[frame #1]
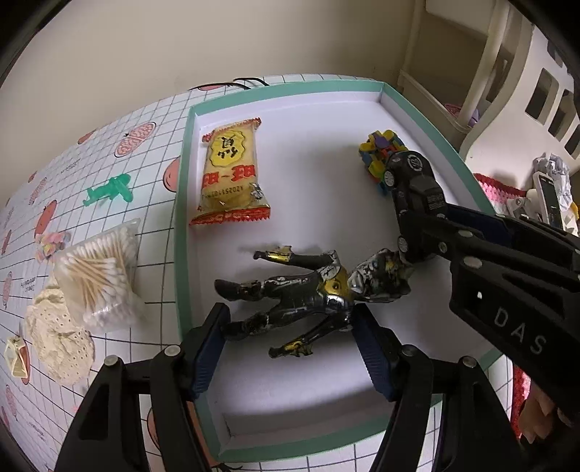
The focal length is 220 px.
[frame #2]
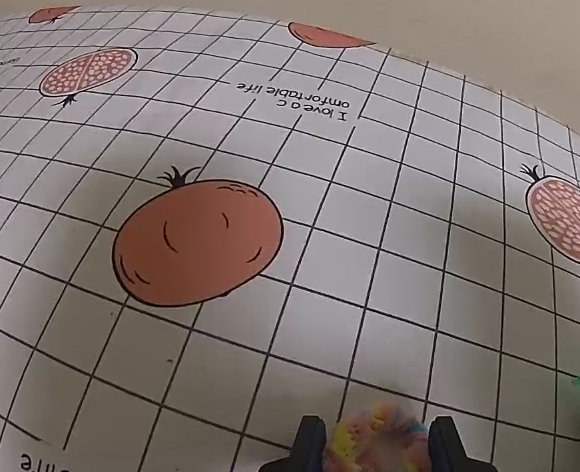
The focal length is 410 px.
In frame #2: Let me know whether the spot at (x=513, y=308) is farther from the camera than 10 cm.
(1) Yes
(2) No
(1)

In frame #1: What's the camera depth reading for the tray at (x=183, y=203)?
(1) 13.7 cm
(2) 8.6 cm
(1)

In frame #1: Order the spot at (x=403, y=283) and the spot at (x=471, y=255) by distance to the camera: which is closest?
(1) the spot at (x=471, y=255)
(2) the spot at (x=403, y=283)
(1)

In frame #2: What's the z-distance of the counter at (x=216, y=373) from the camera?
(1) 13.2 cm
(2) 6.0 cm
(1)

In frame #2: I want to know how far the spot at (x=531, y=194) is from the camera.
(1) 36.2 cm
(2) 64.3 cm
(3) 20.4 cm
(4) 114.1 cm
(3)

